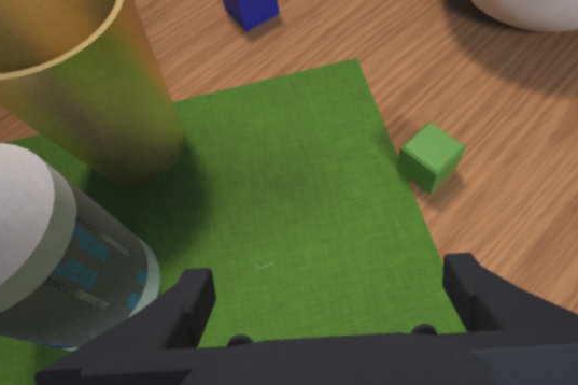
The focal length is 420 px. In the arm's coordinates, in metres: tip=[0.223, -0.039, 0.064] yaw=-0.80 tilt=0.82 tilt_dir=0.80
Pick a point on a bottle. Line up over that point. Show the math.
Bottle: at (52, 255)
Where the gripper would land, going straight down: (336, 326)
Offset right in the image ≈ -0.094 m
Offset up in the image ≈ 0.016 m
Image right, in the arm's axes = (cos(yaw), sin(yaw)) = (cos(-0.80), sin(-0.80)) = (0.697, -0.717)
Image up, in the arm's axes = (-sin(yaw), cos(yaw)) = (0.717, 0.697)
Move = offset right × image right + offset up × image up = -0.094 × (0.697, -0.717) + 0.016 × (0.717, 0.697) = (-0.054, 0.079) m
Target = tip + move = (0.223, -0.039) + (-0.054, 0.079) = (0.169, 0.040) m
Length of the move = √((-0.054)² + 0.079²) = 0.096 m
Already lined up (within 0.02 m)? 0.096 ≥ 0.02, so no
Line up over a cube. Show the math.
Cube: at (430, 157)
Where the gripper would land, going straight down: (336, 326)
Offset right in the image ≈ 0.055 m
Offset up in the image ≈ 0.079 m
Image right, in the arm's axes = (cos(yaw), sin(yaw)) = (cos(-0.80), sin(-0.80)) = (0.697, -0.717)
Image up, in the arm's axes = (-sin(yaw), cos(yaw)) = (0.717, 0.697)
Move = offset right × image right + offset up × image up = 0.055 × (0.697, -0.717) + 0.079 × (0.717, 0.697) = (0.095, 0.016) m
Target = tip + move = (0.223, -0.039) + (0.095, 0.016) = (0.318, -0.023) m
Length of the move = √(0.095² + 0.016²) = 0.096 m
Already lined up (within 0.02 m)? 0.096 ≥ 0.02, so no
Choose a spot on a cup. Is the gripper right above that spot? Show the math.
Cup: at (83, 86)
Where the gripper would land, going straight down: (336, 326)
Offset right in the image ≈ -0.095 m
Offset up in the image ≈ 0.086 m
Image right, in the arm's axes = (cos(yaw), sin(yaw)) = (cos(-0.80), sin(-0.80)) = (0.697, -0.717)
Image up, in the arm's axes = (-sin(yaw), cos(yaw)) = (0.717, 0.697)
Move = offset right × image right + offset up × image up = -0.095 × (0.697, -0.717) + 0.086 × (0.717, 0.697) = (-0.005, 0.128) m
Target = tip + move = (0.223, -0.039) + (-0.005, 0.128) = (0.218, 0.089) m
Length of the move = √((-0.005)² + 0.128²) = 0.128 m
Lined up (within 0.02 m)? 0.128 ≥ 0.02, so no
